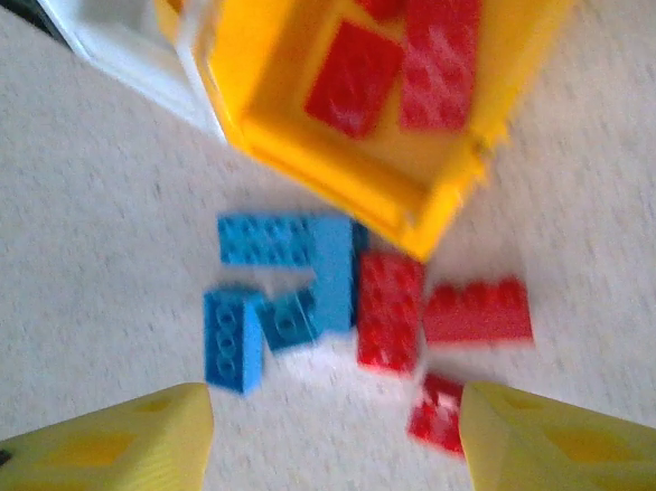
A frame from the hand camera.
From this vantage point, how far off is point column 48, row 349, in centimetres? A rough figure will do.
approximately 38 cm
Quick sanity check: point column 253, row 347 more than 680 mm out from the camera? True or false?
false
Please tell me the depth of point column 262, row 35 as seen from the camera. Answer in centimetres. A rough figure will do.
approximately 19 cm
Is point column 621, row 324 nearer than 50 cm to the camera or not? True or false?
true
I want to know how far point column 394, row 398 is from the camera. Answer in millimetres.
approximately 259 mm
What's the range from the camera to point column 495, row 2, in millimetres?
approximately 191 mm
